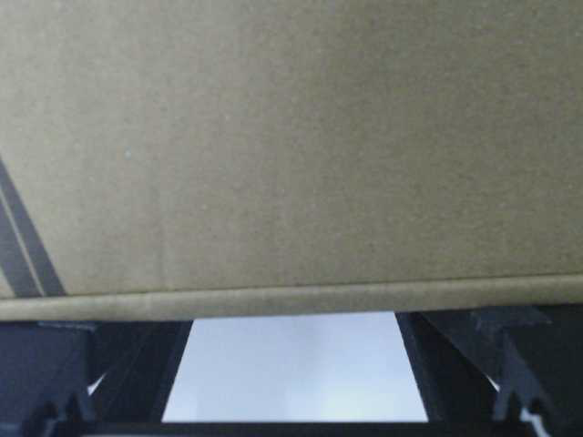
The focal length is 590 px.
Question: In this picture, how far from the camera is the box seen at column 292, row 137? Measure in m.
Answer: 0.083

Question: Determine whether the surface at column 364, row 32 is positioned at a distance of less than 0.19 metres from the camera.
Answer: Yes.

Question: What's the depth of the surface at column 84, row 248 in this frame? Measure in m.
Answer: 0.091

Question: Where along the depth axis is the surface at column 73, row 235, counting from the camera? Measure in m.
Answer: 0.090

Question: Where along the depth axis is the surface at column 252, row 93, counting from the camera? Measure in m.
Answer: 0.080

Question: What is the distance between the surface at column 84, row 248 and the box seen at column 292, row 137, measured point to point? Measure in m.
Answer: 0.036

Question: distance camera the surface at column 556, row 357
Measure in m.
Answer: 0.082

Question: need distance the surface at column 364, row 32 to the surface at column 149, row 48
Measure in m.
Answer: 0.028

